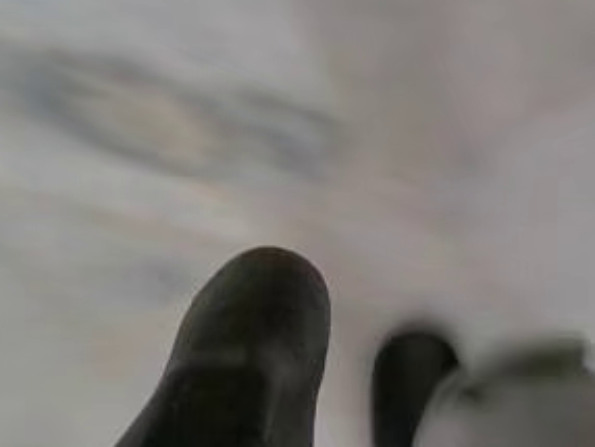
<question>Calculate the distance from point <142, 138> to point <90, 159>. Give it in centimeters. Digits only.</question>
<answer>4.4</answer>
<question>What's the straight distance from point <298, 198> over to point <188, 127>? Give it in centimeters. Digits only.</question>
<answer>9.9</answer>
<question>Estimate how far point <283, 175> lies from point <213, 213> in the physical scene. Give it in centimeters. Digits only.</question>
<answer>5.9</answer>
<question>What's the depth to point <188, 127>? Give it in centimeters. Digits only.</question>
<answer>65.9</answer>
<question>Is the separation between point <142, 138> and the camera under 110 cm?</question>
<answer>yes</answer>
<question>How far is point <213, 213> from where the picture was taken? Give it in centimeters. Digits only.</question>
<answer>64.7</answer>
